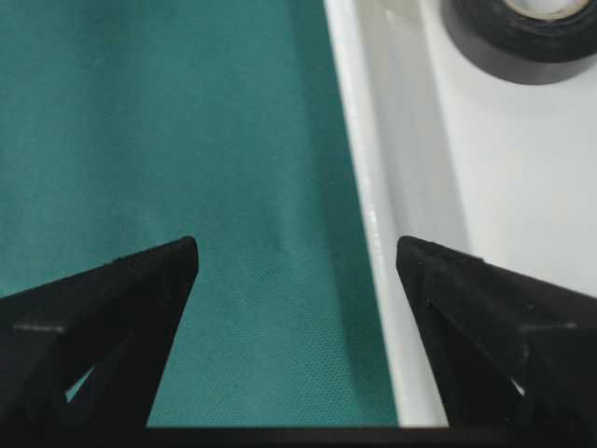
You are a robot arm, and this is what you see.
(1) Compute the norm of the vector from the point at <286, 58> to the point at <545, 133>. Answer in millimeters. Roughly is fine.
Solution: 105
(2) What depth does the camera see the point at <485, 113> at (millimeters)? Roughly is fine.
Solution: 236
(3) Tell me how far into the scene the point at <508, 419> sits, measured from the camera. Answer in millimeters. Roughly is fine.
Solution: 115
(4) Give the depth of the point at <291, 86> relative to the camera. Answer in millimeters. Roughly is fine.
Solution: 242
(5) How far is the point at <485, 113> from the point at <508, 419> (millimeters)? Roughly is fine.
Solution: 149
(6) Range to the point at <156, 81> (millimeters)? Roughly is fine.
Solution: 245
